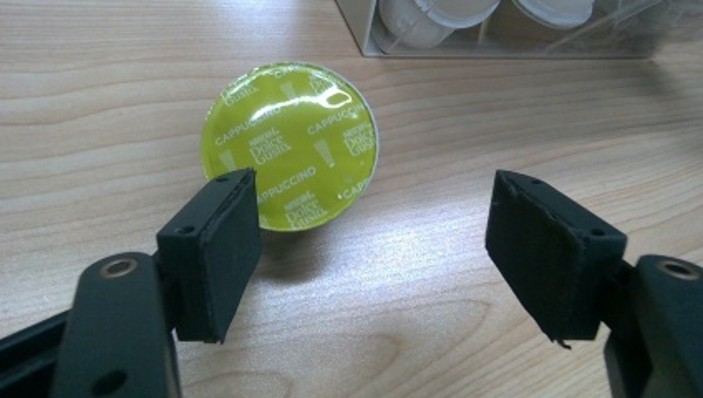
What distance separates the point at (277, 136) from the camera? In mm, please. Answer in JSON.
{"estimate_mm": 99}
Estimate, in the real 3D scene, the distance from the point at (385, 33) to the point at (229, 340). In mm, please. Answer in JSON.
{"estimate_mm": 160}
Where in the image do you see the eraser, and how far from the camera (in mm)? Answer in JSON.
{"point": null, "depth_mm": null}
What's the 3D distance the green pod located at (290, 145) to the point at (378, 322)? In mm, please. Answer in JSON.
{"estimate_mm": 65}
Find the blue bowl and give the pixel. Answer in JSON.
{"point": null}
